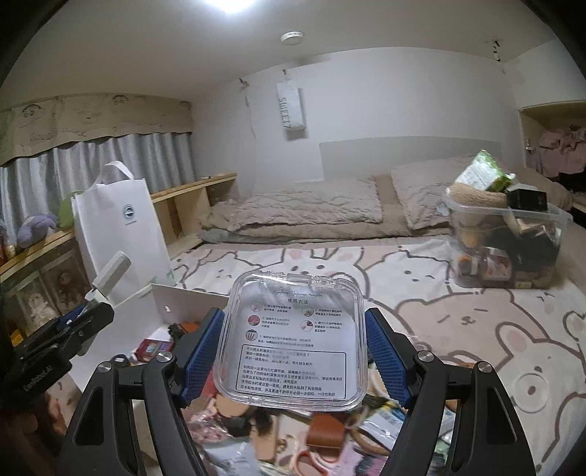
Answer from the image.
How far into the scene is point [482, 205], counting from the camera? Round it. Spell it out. Thirty-five centimetres.
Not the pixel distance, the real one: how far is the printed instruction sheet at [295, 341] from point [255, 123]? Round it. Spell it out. One hundred forty centimetres.
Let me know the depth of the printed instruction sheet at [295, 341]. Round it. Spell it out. Eleven centimetres.
